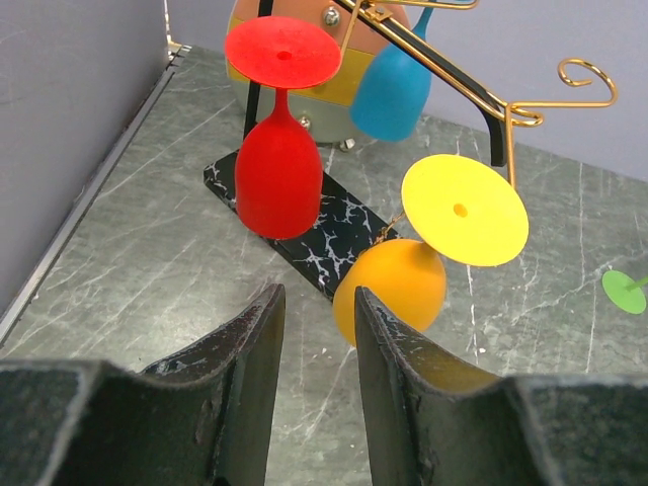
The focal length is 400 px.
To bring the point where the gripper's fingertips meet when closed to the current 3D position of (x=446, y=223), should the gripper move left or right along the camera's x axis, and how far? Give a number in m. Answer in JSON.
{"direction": "right", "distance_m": 0.066}

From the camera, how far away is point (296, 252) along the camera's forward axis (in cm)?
48.9

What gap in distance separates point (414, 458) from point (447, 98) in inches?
29.69

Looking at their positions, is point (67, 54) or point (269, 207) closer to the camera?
point (269, 207)

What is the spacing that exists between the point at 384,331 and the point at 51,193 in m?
0.494

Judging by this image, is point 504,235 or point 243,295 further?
point 243,295

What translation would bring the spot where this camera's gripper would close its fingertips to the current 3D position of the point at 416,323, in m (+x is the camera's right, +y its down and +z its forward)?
(0.068, 0.039, 0.146)

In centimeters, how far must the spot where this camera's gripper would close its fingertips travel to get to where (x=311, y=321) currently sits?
32.4

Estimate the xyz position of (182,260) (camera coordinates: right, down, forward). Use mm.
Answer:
(-166, 18, 468)

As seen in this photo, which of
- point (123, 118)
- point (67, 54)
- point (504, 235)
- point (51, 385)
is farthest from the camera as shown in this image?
point (123, 118)

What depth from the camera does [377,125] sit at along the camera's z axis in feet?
1.483

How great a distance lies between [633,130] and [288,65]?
75.4 cm

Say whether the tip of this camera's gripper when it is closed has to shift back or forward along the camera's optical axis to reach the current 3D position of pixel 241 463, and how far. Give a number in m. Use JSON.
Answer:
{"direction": "back", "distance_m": 0.069}

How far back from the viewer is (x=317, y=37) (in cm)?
26.3

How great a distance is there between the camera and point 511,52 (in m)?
0.633

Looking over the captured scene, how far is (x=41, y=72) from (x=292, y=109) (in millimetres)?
288

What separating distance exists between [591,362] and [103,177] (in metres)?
0.694

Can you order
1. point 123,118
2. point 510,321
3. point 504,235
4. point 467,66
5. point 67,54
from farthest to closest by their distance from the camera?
point 467,66, point 123,118, point 510,321, point 67,54, point 504,235

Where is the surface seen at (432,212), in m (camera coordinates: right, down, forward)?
(0.060, -0.018, 0.217)

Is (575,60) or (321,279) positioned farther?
(321,279)

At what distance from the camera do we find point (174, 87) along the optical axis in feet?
2.041

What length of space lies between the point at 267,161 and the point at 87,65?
317mm

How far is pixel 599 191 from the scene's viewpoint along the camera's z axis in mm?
745

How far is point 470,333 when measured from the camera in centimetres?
50.6

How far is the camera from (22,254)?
0.424m

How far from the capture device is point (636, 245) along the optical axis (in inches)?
26.95

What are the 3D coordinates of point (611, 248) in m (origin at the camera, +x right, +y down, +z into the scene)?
(0.488, 0.005, 0.663)
